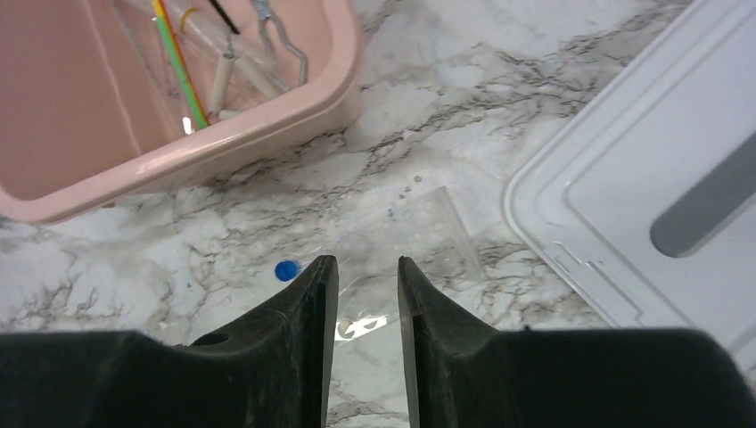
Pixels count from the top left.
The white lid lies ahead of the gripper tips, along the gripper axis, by 12.3 cm.
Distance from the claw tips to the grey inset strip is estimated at 27.1 cm.
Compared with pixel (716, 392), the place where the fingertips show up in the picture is higher.
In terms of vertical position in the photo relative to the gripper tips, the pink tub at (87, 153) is further up.
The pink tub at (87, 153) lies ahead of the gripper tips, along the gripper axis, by 11.3 cm.
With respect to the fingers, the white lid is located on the right.
